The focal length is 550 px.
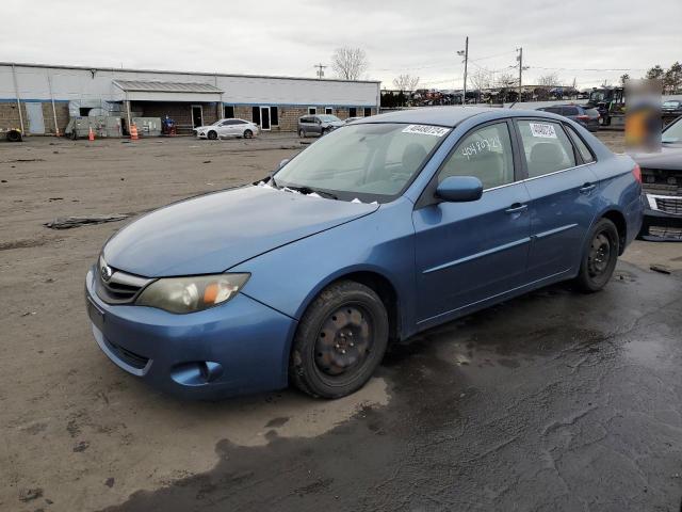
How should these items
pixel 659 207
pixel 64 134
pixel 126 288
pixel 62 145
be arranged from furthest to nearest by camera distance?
pixel 64 134 > pixel 62 145 > pixel 659 207 > pixel 126 288

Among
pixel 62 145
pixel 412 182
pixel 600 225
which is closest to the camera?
pixel 412 182

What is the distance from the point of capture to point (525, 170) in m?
4.25

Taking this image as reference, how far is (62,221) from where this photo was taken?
8172 millimetres

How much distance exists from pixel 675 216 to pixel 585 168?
2688 mm

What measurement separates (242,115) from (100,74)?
12038mm

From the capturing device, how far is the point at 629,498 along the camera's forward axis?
246 centimetres

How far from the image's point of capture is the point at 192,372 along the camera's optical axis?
2.80m

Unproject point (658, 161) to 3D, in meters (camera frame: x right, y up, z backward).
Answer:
(3.91, 1.16, -6.81)

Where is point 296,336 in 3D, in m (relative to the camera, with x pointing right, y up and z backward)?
(-0.24, -0.43, -2.99)

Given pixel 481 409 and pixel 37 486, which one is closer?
pixel 37 486

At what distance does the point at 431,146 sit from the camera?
3803 mm

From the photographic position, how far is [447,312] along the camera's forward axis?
3.77m

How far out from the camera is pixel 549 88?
7056 centimetres

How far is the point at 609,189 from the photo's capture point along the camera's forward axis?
4879 mm

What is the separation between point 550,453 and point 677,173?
17.4ft

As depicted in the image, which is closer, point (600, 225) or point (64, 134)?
point (600, 225)

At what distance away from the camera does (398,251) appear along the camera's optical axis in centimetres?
334

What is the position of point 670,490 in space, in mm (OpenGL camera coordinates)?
(1502, -1066, -2518)

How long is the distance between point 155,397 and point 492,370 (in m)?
2.15

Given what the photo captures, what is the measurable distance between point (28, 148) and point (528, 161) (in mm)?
28506

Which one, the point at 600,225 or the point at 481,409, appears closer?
the point at 481,409

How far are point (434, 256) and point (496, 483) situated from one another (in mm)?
1441
